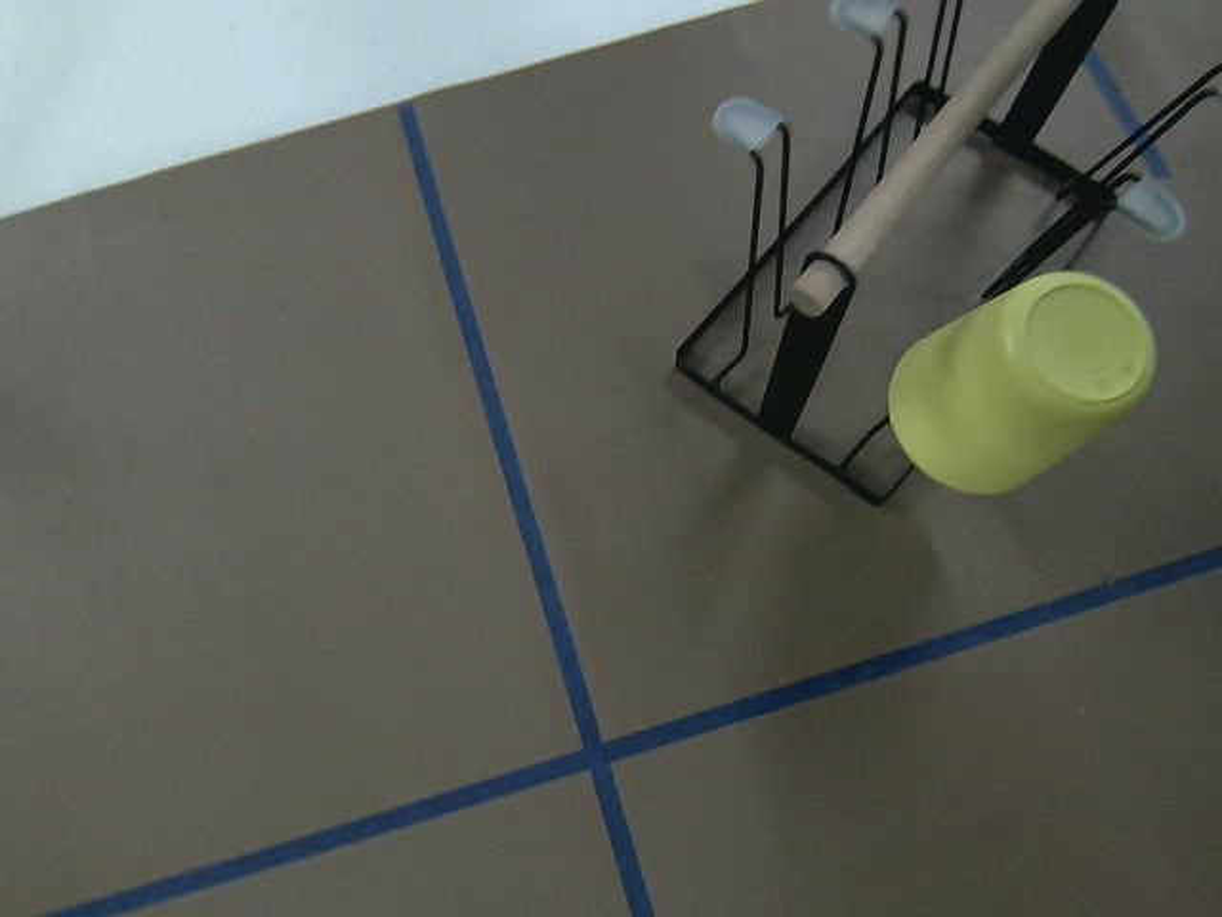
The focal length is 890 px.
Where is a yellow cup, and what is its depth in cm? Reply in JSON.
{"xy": [1016, 383], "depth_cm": 31.1}
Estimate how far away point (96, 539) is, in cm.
47.0
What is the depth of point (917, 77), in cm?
52.9
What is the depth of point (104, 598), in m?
0.460
